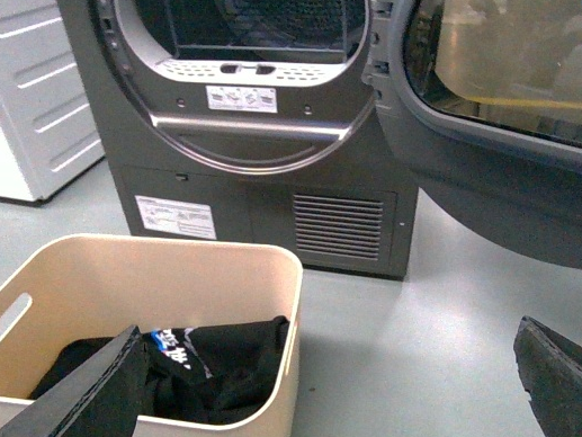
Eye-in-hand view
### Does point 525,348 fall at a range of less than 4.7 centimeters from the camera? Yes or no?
No

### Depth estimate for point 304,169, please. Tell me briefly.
Seen from the camera, point 304,169 lies at a depth of 79.5 centimeters.

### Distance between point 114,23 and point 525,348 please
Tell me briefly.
A string stretched from point 114,23 to point 525,348 would measure 83.6 centimeters.

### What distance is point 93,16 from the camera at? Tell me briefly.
The distance from the camera to point 93,16 is 75.6 centimeters.

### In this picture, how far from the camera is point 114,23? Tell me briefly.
From the viewpoint of this photo, point 114,23 is 76.3 centimeters away.

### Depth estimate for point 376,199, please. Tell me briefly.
Point 376,199 sits 79.0 centimeters from the camera.

